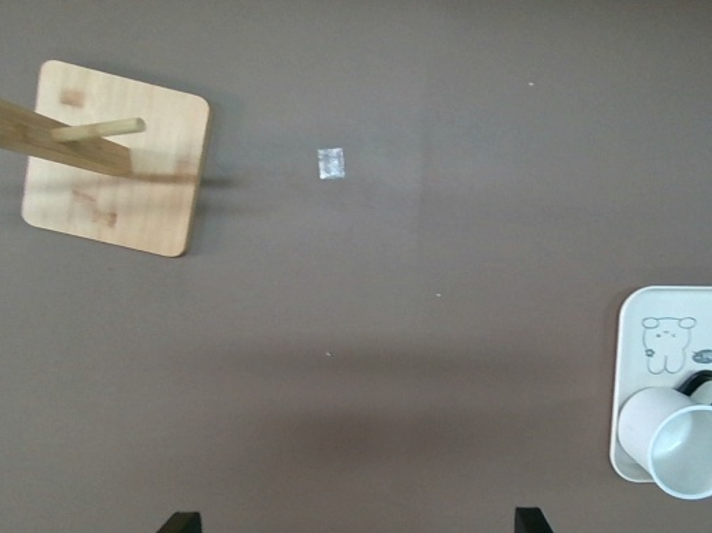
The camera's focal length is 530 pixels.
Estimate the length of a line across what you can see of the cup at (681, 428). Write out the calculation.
Real size ≈ 11.0 cm
Opposite edges: (668, 388), (703, 498)
Size in pixels = √((703 - 668)² + (498 - 388)²) = 115 px
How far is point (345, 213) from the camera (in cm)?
54.4
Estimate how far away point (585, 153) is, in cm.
54.5
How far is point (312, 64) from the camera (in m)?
0.522
